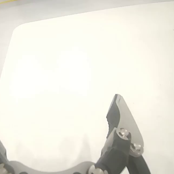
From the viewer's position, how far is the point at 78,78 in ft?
1.070

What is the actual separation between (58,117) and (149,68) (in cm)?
24.7

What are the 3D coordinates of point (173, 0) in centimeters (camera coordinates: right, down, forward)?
(127.0, -127.6, 215.4)

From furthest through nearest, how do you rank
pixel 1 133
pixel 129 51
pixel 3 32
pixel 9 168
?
pixel 3 32 > pixel 129 51 > pixel 1 133 > pixel 9 168

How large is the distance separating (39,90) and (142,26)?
38.2 centimetres

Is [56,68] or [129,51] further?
[129,51]

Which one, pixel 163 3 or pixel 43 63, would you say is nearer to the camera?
pixel 43 63

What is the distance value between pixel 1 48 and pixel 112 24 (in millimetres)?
1746

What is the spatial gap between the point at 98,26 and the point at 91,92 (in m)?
0.269

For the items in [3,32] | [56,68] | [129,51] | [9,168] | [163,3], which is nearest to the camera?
[9,168]

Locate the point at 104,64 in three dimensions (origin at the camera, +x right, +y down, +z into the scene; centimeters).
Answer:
(4.3, -5.8, 35.7)

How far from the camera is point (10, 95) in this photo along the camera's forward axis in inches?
11.24

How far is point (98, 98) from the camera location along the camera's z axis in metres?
0.293

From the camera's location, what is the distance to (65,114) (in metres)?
0.264

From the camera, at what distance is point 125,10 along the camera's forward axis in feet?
1.711

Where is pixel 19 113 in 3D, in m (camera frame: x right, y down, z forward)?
(-0.145, 0.060, 0.257)

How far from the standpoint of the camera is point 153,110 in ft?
0.929

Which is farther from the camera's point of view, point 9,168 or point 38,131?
point 38,131

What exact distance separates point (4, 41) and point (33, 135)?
2006 millimetres

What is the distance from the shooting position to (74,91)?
302 mm

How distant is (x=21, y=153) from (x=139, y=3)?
2488 mm

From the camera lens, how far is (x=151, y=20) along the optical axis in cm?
48.3

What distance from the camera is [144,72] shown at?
34.2 cm
